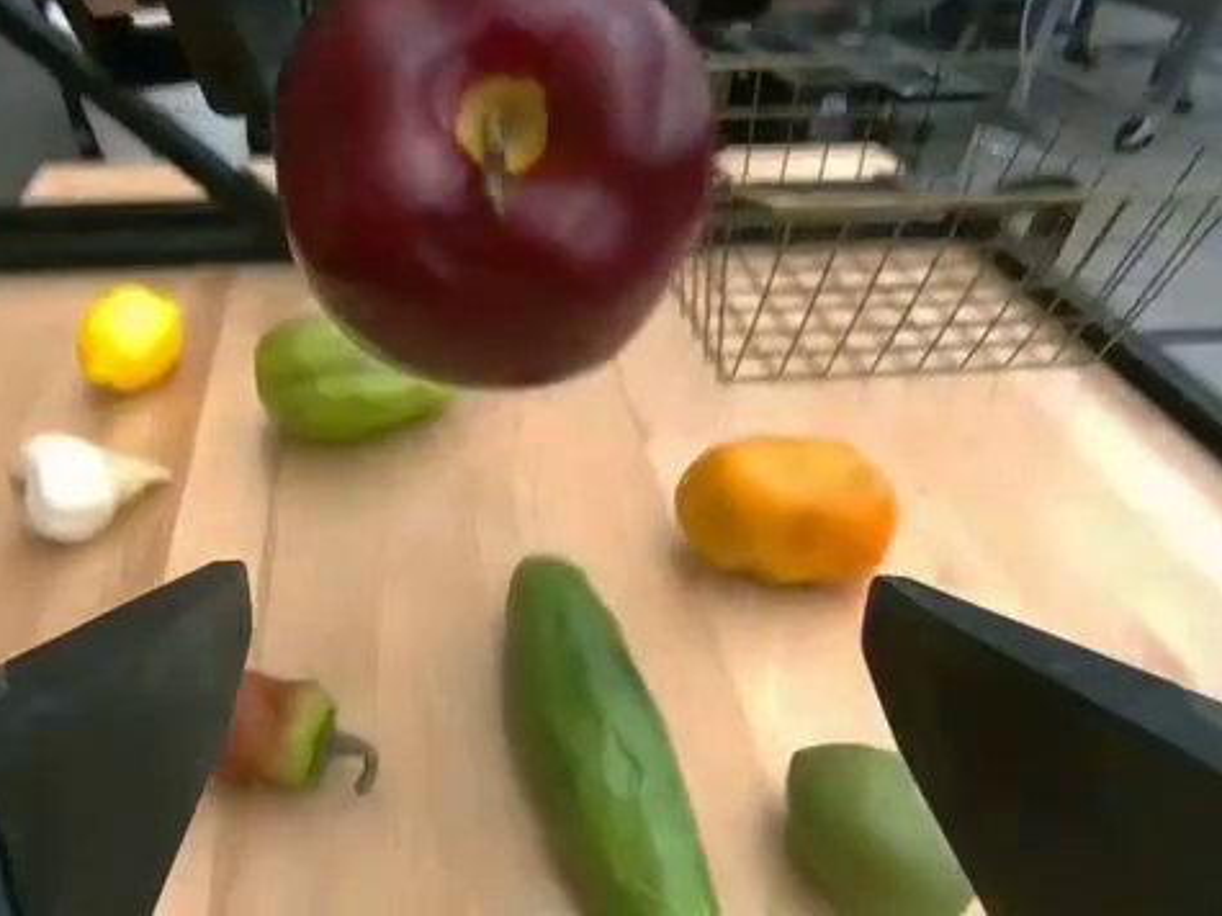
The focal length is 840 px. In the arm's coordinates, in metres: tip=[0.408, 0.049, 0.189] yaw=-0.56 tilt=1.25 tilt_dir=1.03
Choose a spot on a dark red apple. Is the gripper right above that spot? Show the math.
Dark red apple: pixel (492, 129)
Where the gripper would land: below the picture
Gap right in the picture: about -0.008 m
Gap up in the picture: about 0.043 m
Picture right, in the arm's axes = (cos(yaw), sin(yaw)) = (cos(-0.56), sin(-0.56)) = (0.847, -0.531)
Picture up, in the arm's axes = (-sin(yaw), cos(yaw)) = (0.531, 0.847)
Move = gap right * picture right + gap up * picture up = -0.008 * (0.847, -0.531) + 0.043 * (0.531, 0.847) = (0.016, 0.041) m
Target = tip + move = (0.408, 0.049) + (0.016, 0.041) = (0.424, 0.090) m
Distance to move = sqrt(0.016^2 + 0.041^2) = 0.044 m
Lined up (within 0.02 m)? 0.044 >= 0.02, so no
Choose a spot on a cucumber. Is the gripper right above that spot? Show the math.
Cucumber: pixel (595, 757)
Where the gripper would land: below the picture
Gap right in the picture: about 0.016 m
Gap up in the picture: about 0.073 m
Picture right, in the arm's axes = (cos(yaw), sin(yaw)) = (cos(-0.56), sin(-0.56)) = (0.847, -0.531)
Picture up, in the arm's axes = (-sin(yaw), cos(yaw)) = (0.531, 0.847)
Move = gap right * picture right + gap up * picture up = 0.016 * (0.847, -0.531) + 0.073 * (0.531, 0.847) = (0.052, 0.053) m
Target = tip + move = (0.408, 0.049) + (0.052, 0.053) = (0.460, 0.102) m
Distance to move = sqrt(0.052^2 + 0.053^2) = 0.074 m
Lined up (within 0.02 m)? 0.074 >= 0.02, so no
